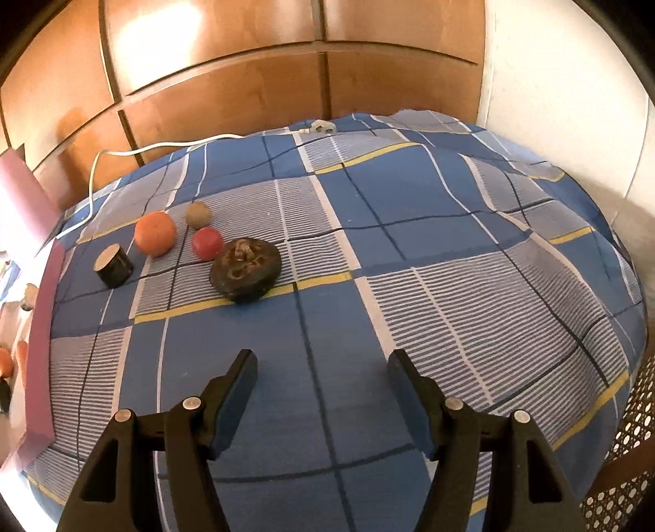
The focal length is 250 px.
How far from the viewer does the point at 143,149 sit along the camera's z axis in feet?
0.986

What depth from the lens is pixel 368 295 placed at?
15.0cm

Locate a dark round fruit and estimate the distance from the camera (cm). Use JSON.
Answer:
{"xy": [245, 269], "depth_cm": 14.2}

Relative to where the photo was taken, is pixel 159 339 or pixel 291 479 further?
pixel 159 339

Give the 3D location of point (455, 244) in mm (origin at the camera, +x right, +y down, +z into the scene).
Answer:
(105, -33, 176)

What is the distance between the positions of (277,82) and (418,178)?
322 millimetres

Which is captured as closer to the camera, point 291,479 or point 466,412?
point 466,412

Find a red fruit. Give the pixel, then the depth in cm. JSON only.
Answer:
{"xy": [207, 243], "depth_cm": 17.1}

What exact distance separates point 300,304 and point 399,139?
315mm

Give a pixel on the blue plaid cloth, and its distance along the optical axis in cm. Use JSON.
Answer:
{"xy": [409, 266], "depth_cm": 16.3}

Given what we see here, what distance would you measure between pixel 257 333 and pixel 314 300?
0.128 feet

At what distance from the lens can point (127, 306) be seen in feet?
0.516

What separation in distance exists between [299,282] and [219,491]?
5.15 inches

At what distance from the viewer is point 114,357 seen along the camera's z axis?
127 mm

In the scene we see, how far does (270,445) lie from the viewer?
97mm

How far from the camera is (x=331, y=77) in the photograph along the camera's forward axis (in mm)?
342

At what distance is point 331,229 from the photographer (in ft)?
0.633

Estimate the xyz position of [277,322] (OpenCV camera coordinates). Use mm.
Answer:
(-26, 21, 143)

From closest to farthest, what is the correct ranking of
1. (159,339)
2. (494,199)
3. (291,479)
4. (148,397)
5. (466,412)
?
1. (466,412)
2. (291,479)
3. (148,397)
4. (159,339)
5. (494,199)

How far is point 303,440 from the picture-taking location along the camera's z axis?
0.098 meters

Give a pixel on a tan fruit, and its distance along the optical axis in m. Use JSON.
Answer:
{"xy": [197, 214], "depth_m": 0.199}
